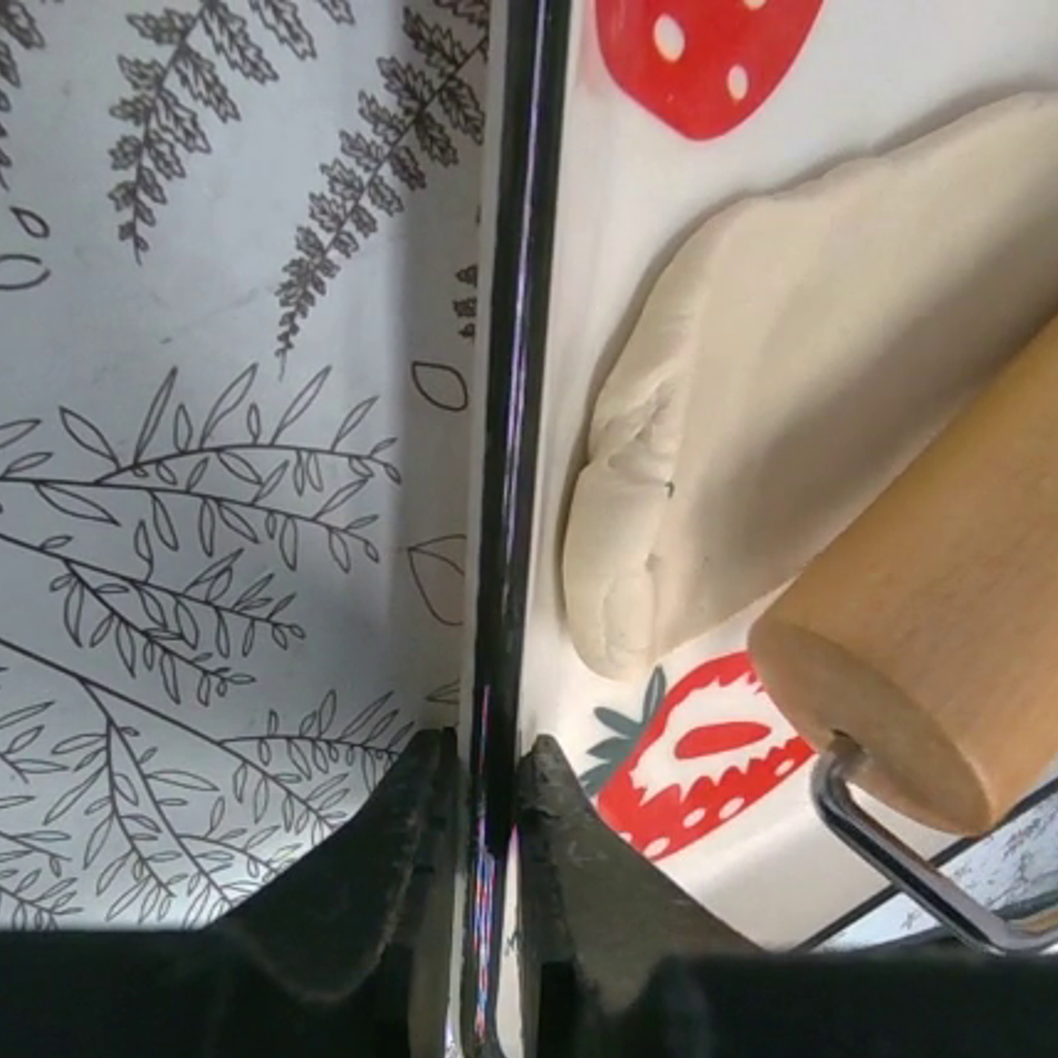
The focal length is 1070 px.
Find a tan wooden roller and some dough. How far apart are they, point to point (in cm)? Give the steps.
Tan wooden roller: at (962, 624), depth ≈ 12.9 cm
Dough: at (854, 295), depth ≈ 14.3 cm
Gap across the image ≈ 4.5 cm
Depth gap = 14.3 − 12.9 = 1.4 cm
Distance = √(gap across the image² + depth gap²) = √(4.5² + 1.4²) = 4.7 cm
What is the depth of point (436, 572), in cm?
13.4
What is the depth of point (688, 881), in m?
0.209
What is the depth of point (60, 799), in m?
0.119
